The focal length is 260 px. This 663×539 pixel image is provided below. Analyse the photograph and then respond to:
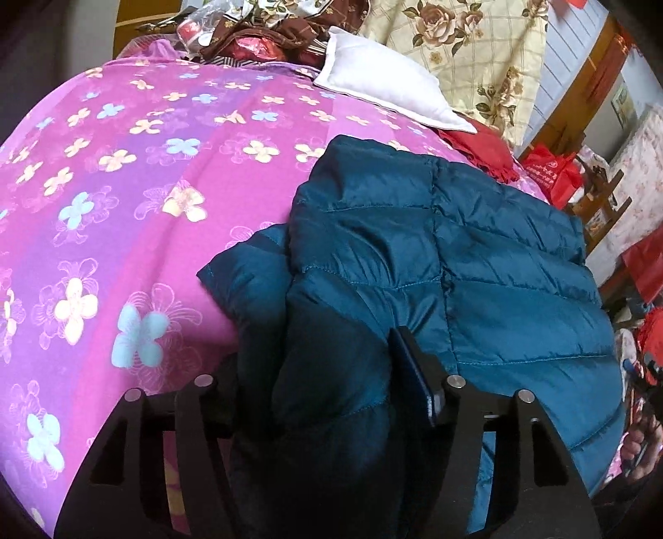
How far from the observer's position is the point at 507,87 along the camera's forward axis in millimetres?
573

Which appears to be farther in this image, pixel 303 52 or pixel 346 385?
pixel 303 52

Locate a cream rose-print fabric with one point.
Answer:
[464,46]

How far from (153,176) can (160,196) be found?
0.03 m

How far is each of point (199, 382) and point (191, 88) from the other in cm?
43.6

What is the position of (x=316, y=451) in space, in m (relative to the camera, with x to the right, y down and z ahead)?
(-0.004, 0.066, 0.077)

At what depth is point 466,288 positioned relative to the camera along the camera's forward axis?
0.438 ft

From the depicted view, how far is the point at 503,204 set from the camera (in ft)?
0.63

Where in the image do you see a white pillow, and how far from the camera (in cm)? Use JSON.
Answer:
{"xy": [385, 83], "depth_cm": 49.1}

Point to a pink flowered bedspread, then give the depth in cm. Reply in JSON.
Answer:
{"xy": [124, 174], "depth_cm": 16.1}

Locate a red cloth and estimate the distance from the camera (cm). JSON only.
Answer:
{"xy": [481, 149], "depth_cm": 52.5}

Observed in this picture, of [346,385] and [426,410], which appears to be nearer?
[426,410]

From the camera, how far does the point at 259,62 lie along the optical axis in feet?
1.58

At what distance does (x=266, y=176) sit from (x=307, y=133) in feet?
0.39

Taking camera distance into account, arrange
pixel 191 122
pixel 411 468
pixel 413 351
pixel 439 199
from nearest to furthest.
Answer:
pixel 411 468 < pixel 413 351 < pixel 439 199 < pixel 191 122

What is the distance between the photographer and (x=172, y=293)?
0.425ft

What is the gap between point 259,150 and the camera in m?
0.23

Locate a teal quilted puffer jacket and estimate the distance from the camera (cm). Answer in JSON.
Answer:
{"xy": [477, 257], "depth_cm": 14.4}

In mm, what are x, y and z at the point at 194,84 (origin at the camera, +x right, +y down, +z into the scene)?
(-230, -320, 304)

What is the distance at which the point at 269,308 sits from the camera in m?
0.12

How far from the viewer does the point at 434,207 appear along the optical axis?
17.2cm

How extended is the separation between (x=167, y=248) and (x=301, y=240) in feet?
0.30
